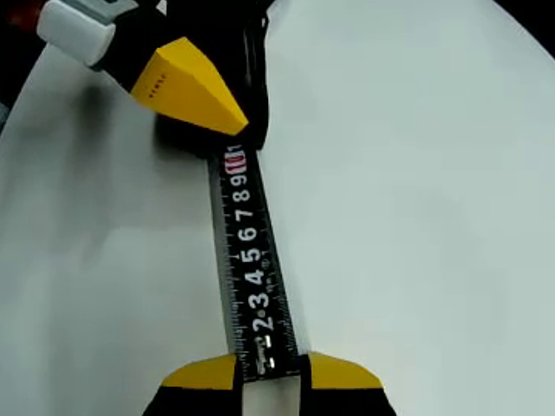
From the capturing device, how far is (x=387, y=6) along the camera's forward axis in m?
0.26

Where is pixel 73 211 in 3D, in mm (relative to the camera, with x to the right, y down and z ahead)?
(-121, 3, 167)

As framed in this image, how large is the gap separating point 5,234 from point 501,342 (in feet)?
0.97

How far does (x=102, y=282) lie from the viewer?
0.481 ft

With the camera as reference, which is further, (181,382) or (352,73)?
(352,73)

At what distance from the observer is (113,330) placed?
0.444 feet

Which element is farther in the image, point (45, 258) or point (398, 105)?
point (398, 105)

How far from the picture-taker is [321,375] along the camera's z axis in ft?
0.29

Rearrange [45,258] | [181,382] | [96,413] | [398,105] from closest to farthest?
[181,382] → [96,413] → [45,258] → [398,105]

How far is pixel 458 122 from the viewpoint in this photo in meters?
0.19

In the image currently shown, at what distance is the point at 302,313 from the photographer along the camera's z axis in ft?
0.46

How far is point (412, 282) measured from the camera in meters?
0.14

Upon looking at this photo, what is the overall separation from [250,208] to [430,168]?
0.362 ft

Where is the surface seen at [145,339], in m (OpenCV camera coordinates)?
(-0.060, 0.062, 0.134)

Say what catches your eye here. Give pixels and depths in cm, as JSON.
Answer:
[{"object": "blade", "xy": [250, 265], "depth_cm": 12.3}]

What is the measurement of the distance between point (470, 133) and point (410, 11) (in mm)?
159

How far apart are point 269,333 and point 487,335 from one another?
0.361 feet

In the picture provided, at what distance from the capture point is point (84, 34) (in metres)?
0.09
